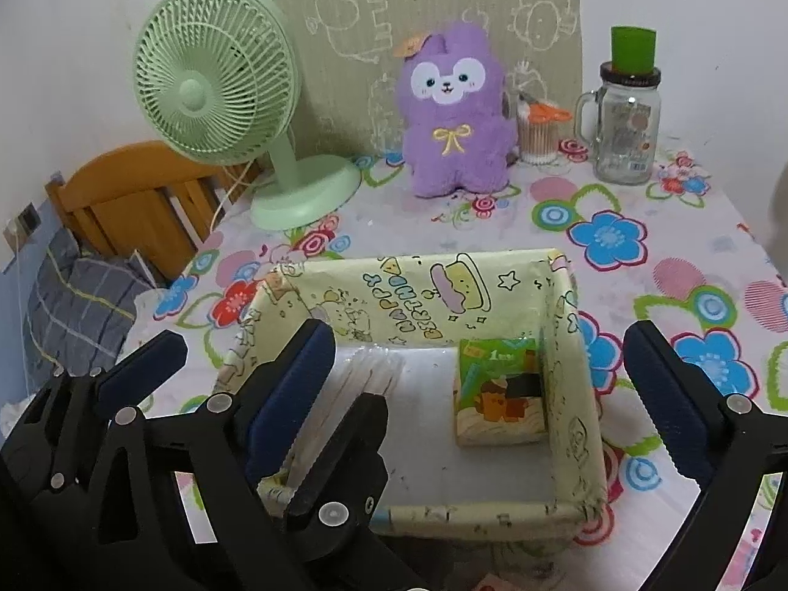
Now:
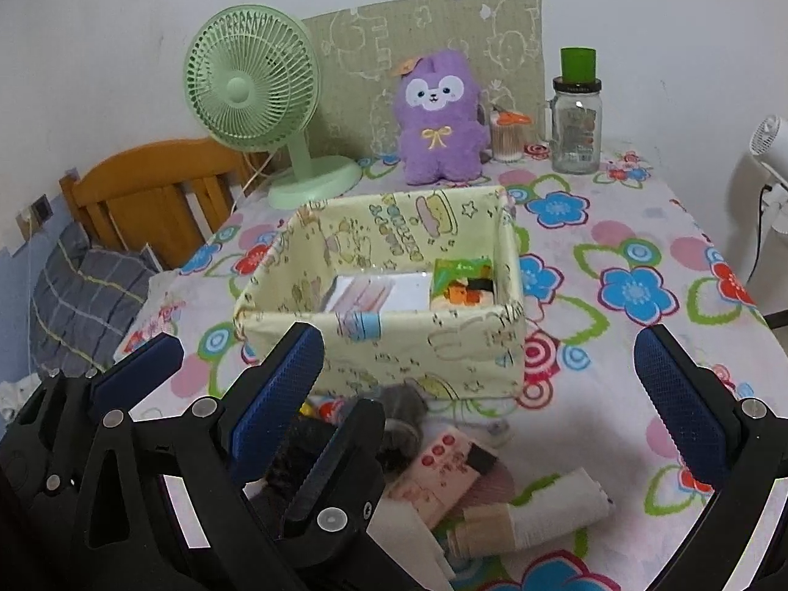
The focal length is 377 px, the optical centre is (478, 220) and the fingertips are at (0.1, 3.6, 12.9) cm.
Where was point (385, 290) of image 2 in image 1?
[394, 375]
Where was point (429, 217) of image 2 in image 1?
[450, 290]
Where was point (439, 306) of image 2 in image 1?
[468, 425]
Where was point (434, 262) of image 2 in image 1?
[459, 343]
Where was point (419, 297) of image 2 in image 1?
[438, 383]
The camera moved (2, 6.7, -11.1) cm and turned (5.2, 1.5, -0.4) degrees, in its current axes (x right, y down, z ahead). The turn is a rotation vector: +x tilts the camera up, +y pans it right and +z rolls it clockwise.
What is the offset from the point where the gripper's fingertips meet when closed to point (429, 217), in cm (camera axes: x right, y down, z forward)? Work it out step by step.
Match in image 1: (450, 290)
Lens distortion: small
Without the rotation = (450, 290) rotated by (-5.2, -1.5, 0.4) degrees = (439, 326)
Shift in y = 326 - 217 = 109 px
Pixels from centre = 326 - 220 = 106 px
Depth = (focal length * move down - pixels from centre * move ahead) / shift = (377 * 6.7 - 106 * (-11.1)) / 109 = (2525.9 - (-1176.6)) / 109 = 3702.5 / 109 = 34.0 cm
Right of the camera = (x - centre x) * depth / focal length = (429 - 478) * 34.0 / 377 = -4.4 cm
Down from the camera = (y - centre y) * depth / focal length = (217 - 220) * 34.0 / 377 = -0.3 cm
From the fingertips = (right, down, depth) - fingertips = (-4.4, -0.3, 34.0) - (0.1, 3.6, 12.9) = (-4.5, -3.9, 21.1) cm
Would the fingertips close on that exact spot? no
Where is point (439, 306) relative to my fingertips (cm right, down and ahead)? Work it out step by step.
Match in image 1: (468, 425)
Lens distortion: too large to triangulate
Estimated depth: about 29.4 cm
Right of the camera: about -3.1 cm
Down from the camera: about 6.9 cm
From the fingertips = (right, down, depth) - fingertips = (-3.1, 6.9, 29.4) - (0.1, 3.6, 12.9) = (-3.2, 3.3, 16.5) cm
Would the fingertips close on that exact spot? no
